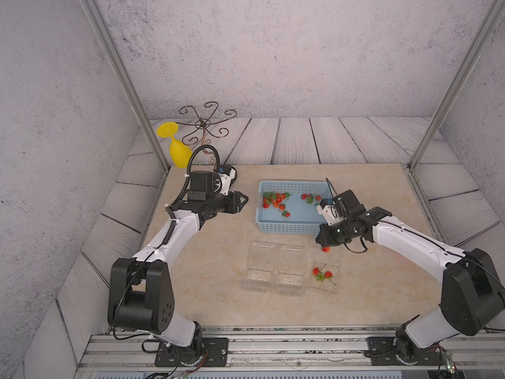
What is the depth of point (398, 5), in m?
0.78
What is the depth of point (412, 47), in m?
0.88
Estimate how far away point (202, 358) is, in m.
0.73
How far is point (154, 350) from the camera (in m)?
0.74
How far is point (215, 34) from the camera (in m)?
0.84
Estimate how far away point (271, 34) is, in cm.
84.4
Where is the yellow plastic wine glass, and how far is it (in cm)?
(178, 151), 95.4 cm
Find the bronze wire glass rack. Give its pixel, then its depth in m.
(204, 124), 0.939 m
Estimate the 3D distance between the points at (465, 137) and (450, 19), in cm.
39.1
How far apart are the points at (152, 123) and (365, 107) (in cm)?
87.4
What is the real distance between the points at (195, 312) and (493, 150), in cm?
106.5
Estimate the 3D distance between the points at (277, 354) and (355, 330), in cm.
25.1
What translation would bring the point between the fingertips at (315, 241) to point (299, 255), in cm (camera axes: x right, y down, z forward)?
-4.7, 6.6, 7.6
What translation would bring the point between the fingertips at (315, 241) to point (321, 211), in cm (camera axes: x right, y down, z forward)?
1.3, -10.3, -4.2
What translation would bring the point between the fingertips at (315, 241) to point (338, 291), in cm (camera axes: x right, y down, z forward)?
7.0, 15.9, -1.8
